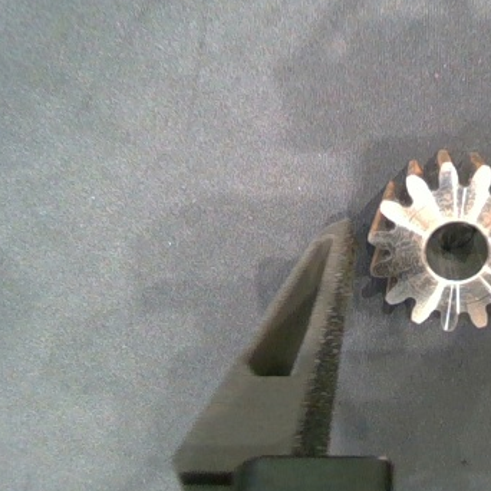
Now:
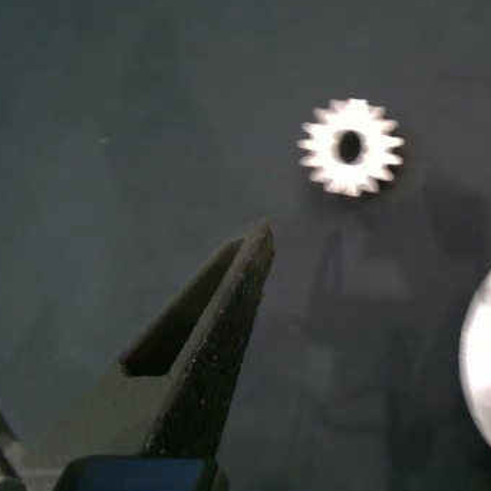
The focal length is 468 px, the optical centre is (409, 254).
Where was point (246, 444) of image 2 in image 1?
out of view
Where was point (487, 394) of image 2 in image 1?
out of view
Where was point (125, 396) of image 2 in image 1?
on the gripper
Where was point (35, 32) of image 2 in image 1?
out of view
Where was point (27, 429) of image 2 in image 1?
out of view
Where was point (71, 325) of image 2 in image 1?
out of view
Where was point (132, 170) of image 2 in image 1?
out of view
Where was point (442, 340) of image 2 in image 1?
out of view
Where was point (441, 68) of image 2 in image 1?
out of view
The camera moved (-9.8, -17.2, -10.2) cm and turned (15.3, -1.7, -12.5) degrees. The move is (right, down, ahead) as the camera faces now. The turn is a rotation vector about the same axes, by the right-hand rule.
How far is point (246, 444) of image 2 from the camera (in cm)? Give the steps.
Same point in image 1: out of view, so can't triangulate
Depth by eye ≈ 24.4 cm
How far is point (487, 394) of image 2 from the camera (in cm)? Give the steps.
Same point in image 1: out of view, so can't triangulate
Depth by eye ≈ 22.4 cm
